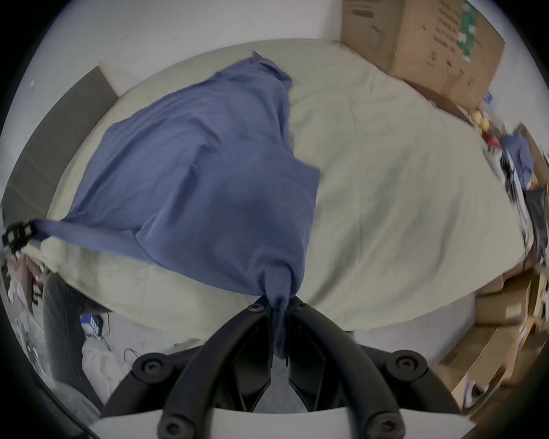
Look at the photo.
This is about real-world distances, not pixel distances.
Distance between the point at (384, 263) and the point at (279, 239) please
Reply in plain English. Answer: It comes to 115 mm.
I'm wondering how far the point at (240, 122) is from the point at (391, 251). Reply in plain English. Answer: 265 mm
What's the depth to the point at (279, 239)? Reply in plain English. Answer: 161 mm, roughly.
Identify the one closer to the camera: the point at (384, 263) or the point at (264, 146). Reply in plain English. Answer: The point at (384, 263), it seems.
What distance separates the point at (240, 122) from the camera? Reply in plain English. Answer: Somewhere near 230 mm.
